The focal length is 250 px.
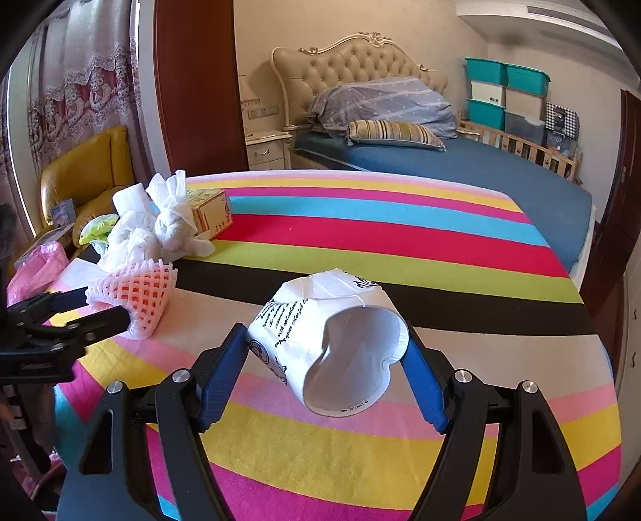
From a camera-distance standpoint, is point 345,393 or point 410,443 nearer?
point 345,393

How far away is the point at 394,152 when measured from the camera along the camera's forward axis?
1099 millimetres

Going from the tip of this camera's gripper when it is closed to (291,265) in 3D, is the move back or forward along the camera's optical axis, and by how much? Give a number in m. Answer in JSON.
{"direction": "forward", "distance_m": 0.106}

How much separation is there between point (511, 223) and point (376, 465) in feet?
1.157

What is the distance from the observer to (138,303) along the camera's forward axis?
0.523 ft

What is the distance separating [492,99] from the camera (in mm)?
2026

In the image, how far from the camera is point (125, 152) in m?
1.106

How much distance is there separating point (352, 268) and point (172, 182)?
0.220m

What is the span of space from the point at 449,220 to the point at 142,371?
37.0 cm

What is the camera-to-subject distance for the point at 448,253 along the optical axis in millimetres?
237

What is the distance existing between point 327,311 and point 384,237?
0.661 feet

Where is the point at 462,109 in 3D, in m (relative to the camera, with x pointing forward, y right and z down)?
(2.448, 1.904, -2.110)

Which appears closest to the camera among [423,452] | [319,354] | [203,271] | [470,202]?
[319,354]

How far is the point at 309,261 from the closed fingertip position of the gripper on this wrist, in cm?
11.7

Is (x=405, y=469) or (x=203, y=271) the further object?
(x=203, y=271)

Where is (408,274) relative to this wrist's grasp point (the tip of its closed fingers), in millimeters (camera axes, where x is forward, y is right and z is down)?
(87, 78, -28)

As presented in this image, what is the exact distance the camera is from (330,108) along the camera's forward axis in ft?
4.726

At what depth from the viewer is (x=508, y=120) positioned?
1974mm

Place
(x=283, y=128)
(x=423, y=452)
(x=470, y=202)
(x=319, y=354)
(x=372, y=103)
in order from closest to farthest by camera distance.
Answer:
(x=319, y=354) < (x=423, y=452) < (x=470, y=202) < (x=372, y=103) < (x=283, y=128)

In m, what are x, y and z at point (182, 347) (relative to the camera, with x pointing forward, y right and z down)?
(0.165, -0.110, 0.064)

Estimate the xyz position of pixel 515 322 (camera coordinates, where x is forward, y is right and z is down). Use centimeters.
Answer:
(15.9, 16.5, 4.9)

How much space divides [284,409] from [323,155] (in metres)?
1.573

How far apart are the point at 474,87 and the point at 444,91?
1.800ft

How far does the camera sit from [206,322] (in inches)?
7.27

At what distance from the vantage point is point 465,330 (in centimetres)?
16.3

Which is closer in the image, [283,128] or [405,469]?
[405,469]

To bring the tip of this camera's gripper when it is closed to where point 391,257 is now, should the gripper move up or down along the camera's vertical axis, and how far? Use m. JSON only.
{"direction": "up", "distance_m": 0.044}
